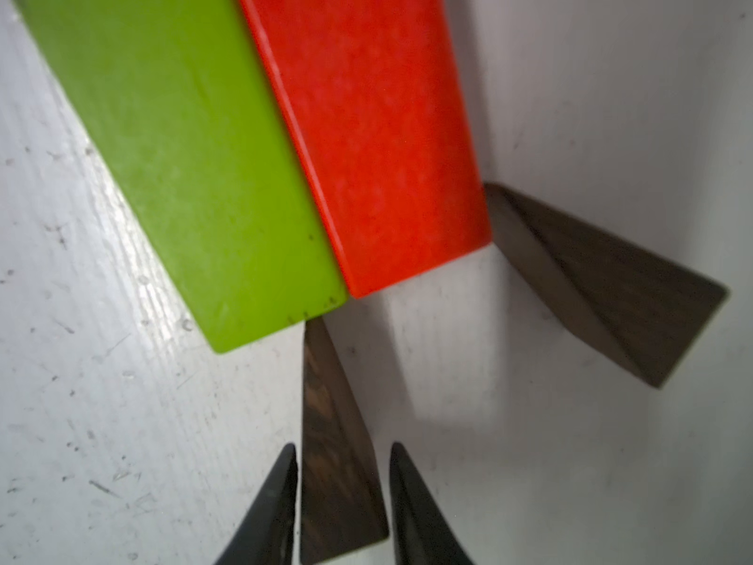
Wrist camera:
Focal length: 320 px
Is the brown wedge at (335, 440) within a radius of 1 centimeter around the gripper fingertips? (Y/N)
N
